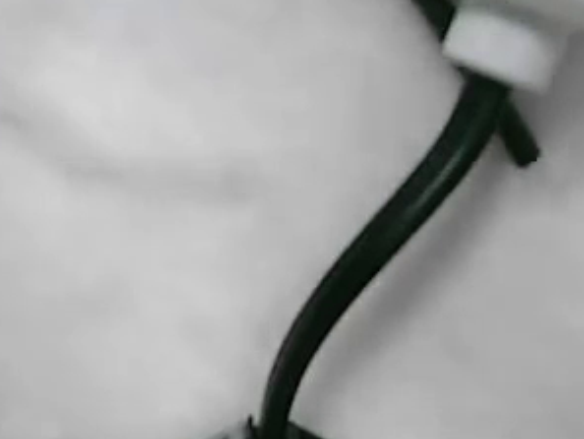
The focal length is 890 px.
### How far do you reckon pixel (286, 266) is from pixel (406, 296) (cm)? Number only.
1.5

### How far is pixel (333, 14) from where the picture was taken (cm)? Number only.
9.4

### Report the point-to-point distance between pixel (396, 278) and pixel (103, 166). (in cm) Number only.
3.6

### I want to know how far pixel (75, 191) is from the camera. (in cm) Number only.
10.2

### Need depth of pixel (573, 22) from the camera. (in cm) Number only.
9.3

